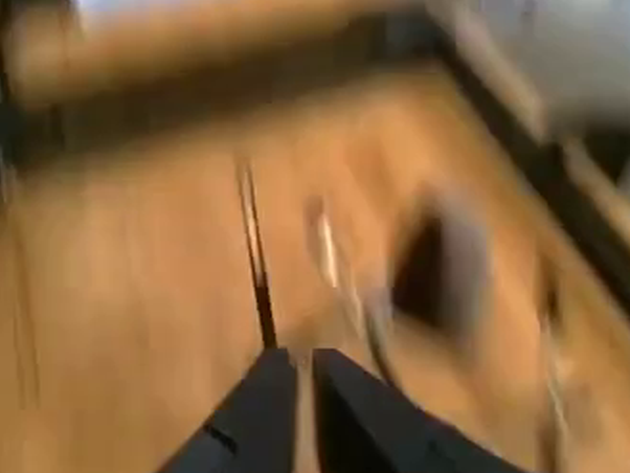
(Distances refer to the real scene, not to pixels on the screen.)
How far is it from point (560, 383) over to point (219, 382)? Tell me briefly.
Looks like 16.7 cm.
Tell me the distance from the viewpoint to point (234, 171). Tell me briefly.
I'd say 40.2 cm.
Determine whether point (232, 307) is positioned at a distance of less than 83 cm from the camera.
yes
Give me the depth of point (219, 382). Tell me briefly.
31.2 cm or so.
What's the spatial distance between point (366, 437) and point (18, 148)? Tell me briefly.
It's about 38.6 cm.
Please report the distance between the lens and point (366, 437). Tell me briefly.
Depth: 7.5 cm.
